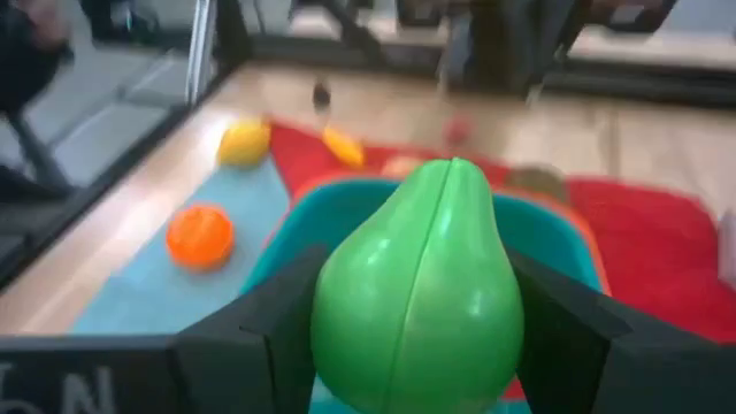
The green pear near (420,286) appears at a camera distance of 7.6 centimetres.
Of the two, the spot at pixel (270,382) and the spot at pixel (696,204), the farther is the spot at pixel (696,204).
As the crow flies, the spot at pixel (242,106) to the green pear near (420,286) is 46.1 centimetres.
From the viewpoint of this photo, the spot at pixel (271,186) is 36.4 centimetres away.
